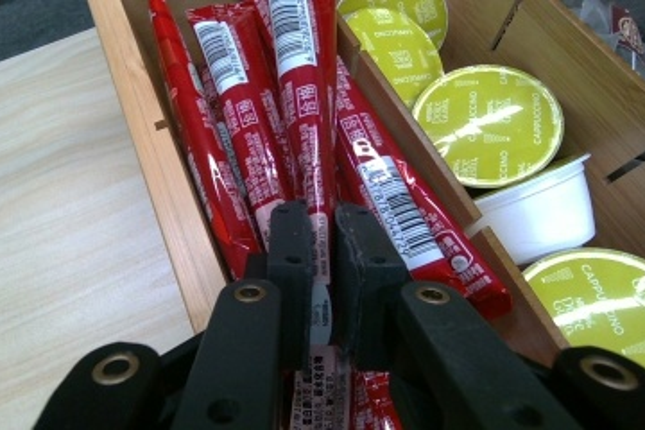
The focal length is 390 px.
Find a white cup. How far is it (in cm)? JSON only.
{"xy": [533, 210], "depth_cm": 12.7}
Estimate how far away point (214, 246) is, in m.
0.108
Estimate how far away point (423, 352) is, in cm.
6.2
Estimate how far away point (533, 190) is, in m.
0.126
